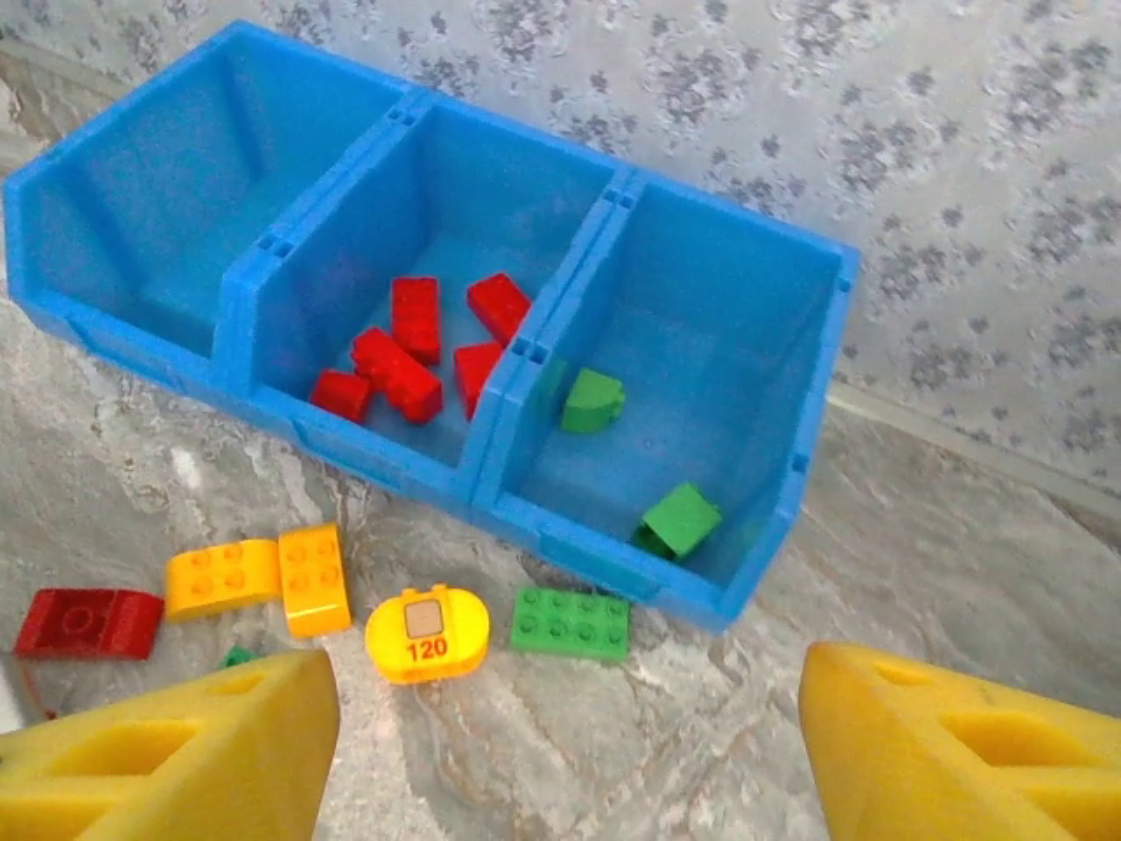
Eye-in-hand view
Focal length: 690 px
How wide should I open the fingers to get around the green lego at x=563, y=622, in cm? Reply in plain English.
The green lego at x=563, y=622 is roughly 3.4 centimeters across.
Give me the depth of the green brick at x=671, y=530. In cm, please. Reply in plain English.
From the lens, the green brick at x=671, y=530 is about 39.4 centimeters away.
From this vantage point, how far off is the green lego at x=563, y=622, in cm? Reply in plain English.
From the lens, the green lego at x=563, y=622 is about 37.5 centimeters away.
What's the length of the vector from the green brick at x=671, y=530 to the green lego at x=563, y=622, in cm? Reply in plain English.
Between the green brick at x=671, y=530 and the green lego at x=563, y=622, the distance is 8.1 centimeters.
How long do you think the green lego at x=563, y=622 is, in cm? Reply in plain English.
Physically, the green lego at x=563, y=622 is about 6.3 centimeters in length.
